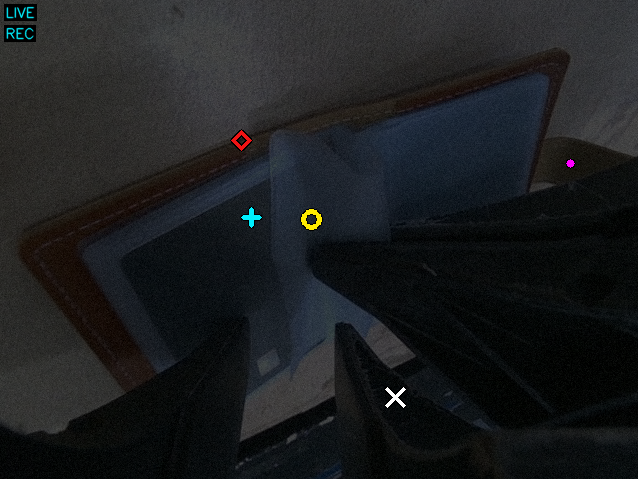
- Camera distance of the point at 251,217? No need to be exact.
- About 0.13m
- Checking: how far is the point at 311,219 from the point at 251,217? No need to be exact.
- About 0.02m
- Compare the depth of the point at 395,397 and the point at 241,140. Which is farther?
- The point at 241,140
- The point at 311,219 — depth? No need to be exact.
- About 0.14m
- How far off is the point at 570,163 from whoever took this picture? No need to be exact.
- About 0.19m
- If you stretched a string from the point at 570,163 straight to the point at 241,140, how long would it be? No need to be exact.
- About 0.14m
